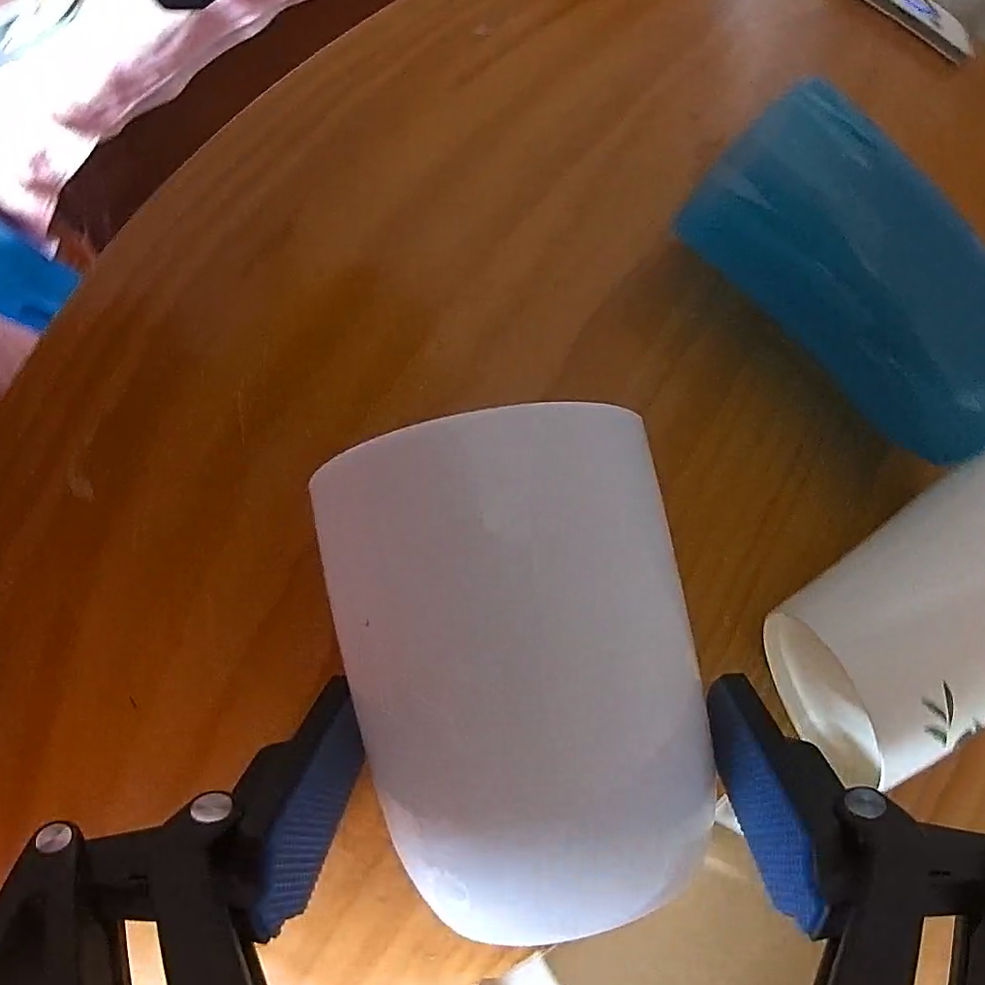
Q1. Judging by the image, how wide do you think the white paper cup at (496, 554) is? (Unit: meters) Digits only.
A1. 0.060

